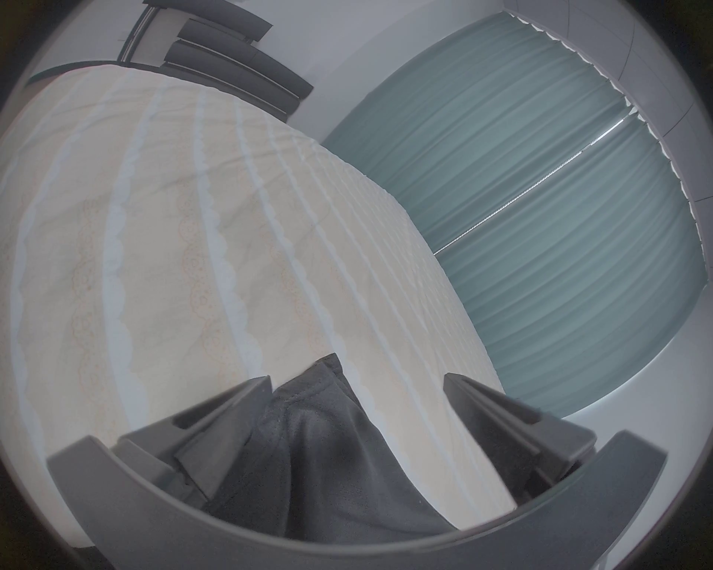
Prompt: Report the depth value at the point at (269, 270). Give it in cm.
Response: It's 16.1 centimeters away.

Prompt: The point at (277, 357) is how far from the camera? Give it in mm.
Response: Roughly 127 millimeters.

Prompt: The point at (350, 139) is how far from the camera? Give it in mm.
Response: Roughly 1604 millimeters.

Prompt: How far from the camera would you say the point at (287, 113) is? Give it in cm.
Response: The point at (287, 113) sits about 132.3 centimeters away.

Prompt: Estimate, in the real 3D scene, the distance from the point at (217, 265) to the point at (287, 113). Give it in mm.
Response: About 2003 millimeters, straight-line.

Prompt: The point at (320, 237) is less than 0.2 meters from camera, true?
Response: nope

